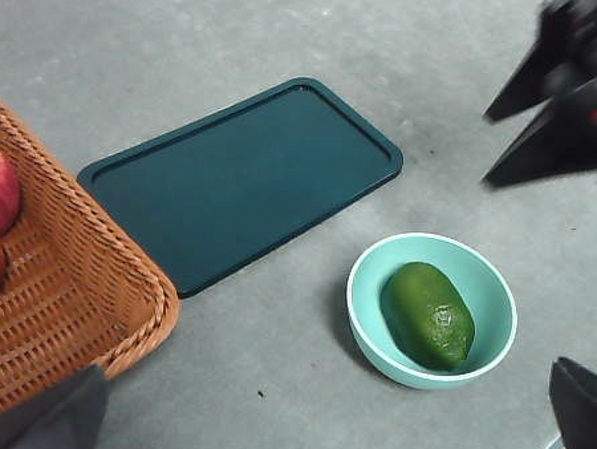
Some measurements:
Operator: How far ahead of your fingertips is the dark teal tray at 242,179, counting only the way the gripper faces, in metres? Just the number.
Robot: 0.416
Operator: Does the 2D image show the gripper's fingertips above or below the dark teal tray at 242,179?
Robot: below
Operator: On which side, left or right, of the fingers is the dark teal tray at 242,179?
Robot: left
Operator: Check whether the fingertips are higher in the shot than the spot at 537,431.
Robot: yes
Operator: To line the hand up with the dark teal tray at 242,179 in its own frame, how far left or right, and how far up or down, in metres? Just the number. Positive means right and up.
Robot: [-0.081, -0.073]
